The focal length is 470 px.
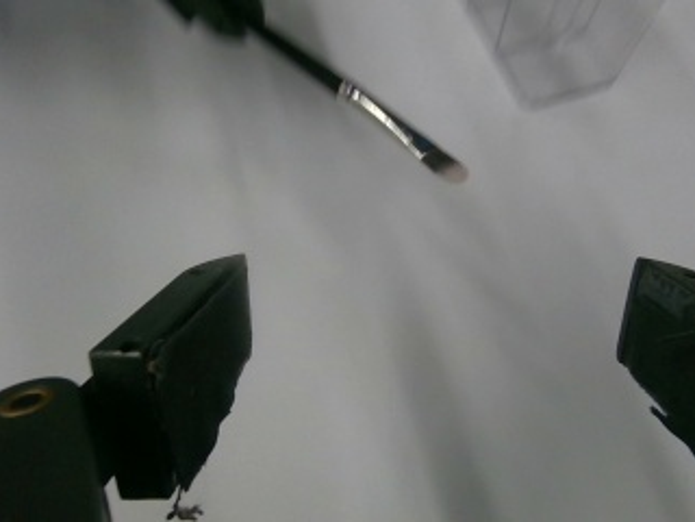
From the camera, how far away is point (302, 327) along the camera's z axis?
221mm

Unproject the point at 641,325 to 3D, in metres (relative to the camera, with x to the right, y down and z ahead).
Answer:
(0.054, 0.012, 0.081)

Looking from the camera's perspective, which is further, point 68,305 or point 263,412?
point 68,305

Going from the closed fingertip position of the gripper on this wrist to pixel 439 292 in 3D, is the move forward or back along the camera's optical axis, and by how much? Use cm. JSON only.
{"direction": "forward", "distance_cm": 11.1}

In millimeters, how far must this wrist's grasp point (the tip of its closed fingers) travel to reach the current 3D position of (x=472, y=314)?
115

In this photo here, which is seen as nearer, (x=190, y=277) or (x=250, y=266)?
(x=190, y=277)

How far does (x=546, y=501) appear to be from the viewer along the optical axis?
185 millimetres

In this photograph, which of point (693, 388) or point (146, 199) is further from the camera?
point (146, 199)

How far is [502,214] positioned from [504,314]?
2.07 inches

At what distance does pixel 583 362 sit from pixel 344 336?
10.9 cm

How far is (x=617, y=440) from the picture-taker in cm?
19.1

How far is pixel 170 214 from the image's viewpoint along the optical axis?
24.9 cm

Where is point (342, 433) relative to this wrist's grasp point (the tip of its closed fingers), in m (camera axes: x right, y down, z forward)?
(-0.021, 0.067, 0.091)

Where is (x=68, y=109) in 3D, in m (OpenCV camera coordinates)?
(-0.156, -0.085, 0.279)

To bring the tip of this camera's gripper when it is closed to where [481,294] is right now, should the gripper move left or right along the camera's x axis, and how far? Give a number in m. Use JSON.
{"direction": "right", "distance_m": 0.045}

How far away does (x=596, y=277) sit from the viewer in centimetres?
21.8

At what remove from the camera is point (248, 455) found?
7.97 inches

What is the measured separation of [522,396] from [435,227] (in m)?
0.09

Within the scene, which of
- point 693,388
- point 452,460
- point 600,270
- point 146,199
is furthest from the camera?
point 146,199

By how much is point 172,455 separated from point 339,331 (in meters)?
0.15

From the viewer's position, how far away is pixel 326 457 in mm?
199

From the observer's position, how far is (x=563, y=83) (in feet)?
0.81

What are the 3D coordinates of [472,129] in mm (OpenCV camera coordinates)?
(69, -73, 256)

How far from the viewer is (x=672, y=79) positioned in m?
0.26

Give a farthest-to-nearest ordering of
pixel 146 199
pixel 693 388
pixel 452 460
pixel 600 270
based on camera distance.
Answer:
pixel 146 199 > pixel 600 270 > pixel 452 460 > pixel 693 388

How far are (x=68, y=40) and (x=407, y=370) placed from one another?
11.10 inches

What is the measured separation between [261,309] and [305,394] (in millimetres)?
45
